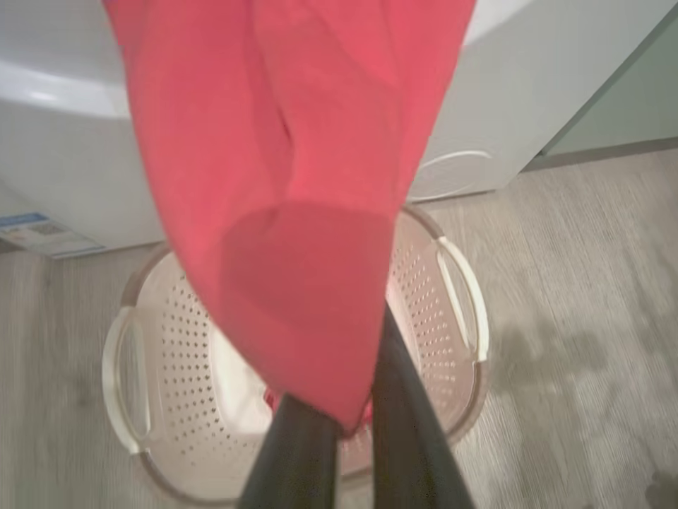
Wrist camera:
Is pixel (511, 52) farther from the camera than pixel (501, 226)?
No
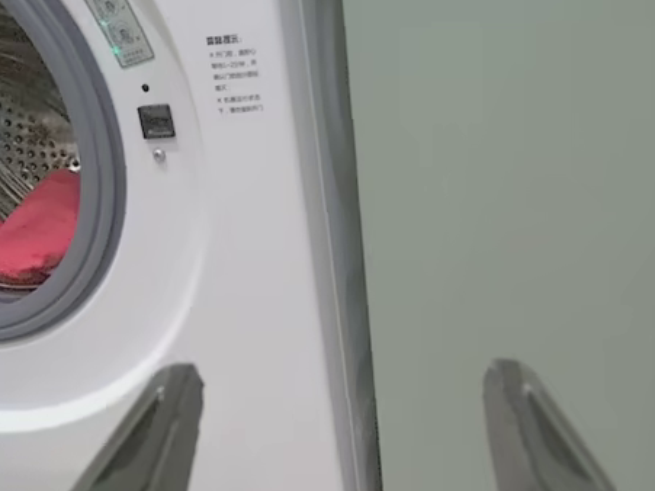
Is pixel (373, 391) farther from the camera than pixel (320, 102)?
Yes
